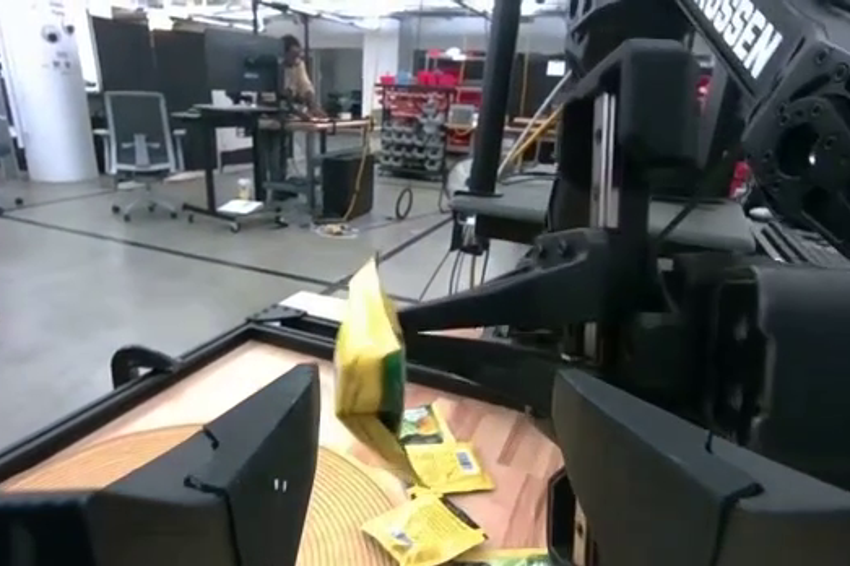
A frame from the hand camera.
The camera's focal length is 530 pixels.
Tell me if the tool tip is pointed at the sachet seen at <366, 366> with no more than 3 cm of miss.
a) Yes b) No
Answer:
a) Yes
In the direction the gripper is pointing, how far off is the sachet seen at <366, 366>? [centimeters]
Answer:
1.1 cm.
